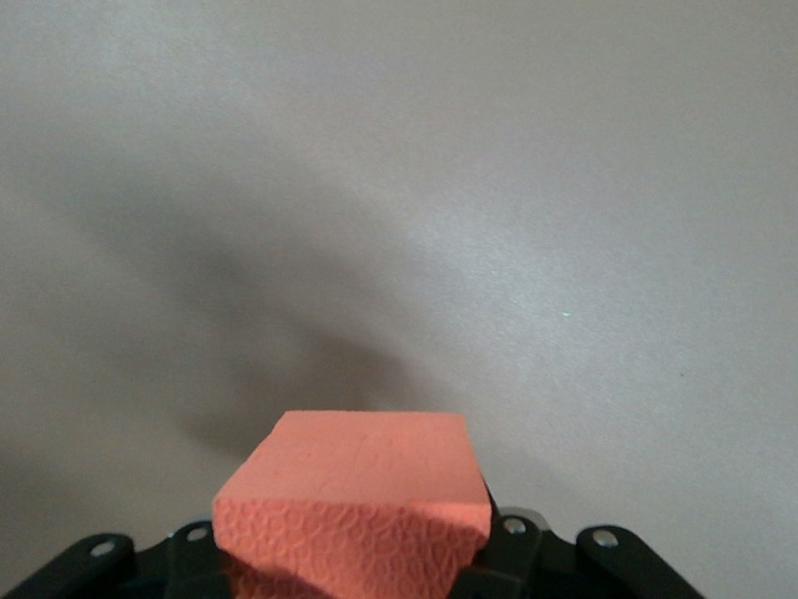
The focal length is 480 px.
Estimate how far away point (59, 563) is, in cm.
10.0
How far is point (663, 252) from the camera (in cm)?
22.6
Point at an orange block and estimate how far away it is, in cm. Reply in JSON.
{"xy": [353, 504], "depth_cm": 9.9}
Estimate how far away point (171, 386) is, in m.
0.23
